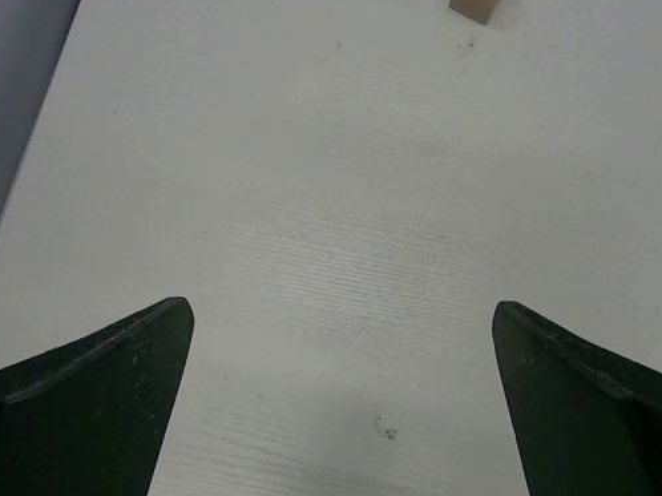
From where the picture was taken, the surface at (37, 15) is about 15.5 inches away.
The distance from the camera to the surface at (358, 395) is 12.8 inches.
Seen from the camera, the surface at (645, 44) lies further off than the surface at (36, 463) by about 11.0 inches.
Seen from the camera, the surface at (327, 96) lies at a depth of 14.4 inches.
Between the surface at (610, 404) and the surface at (447, 270), the distance is 10.3 inches.
The depth of the surface at (610, 404) is 3.1 inches.
The distance from the camera to the surface at (447, 270) comes out to 13.3 inches.
The surface at (327, 96) and the surface at (358, 395) are 8.0 inches apart.
